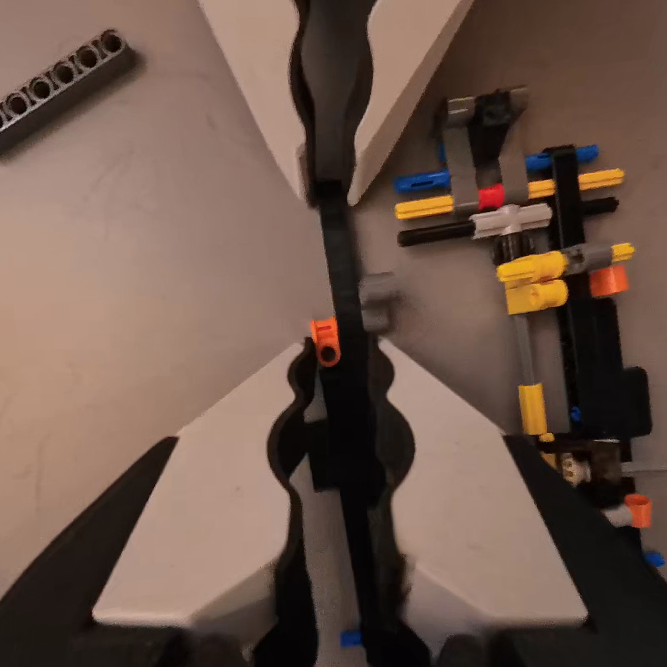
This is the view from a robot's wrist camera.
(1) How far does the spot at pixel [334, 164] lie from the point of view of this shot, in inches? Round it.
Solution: about 6 in
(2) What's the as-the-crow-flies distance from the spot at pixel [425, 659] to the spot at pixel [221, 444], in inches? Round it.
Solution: about 5 in
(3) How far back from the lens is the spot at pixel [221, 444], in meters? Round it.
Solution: about 0.09 m
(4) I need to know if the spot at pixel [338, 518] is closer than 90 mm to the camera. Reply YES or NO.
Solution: NO
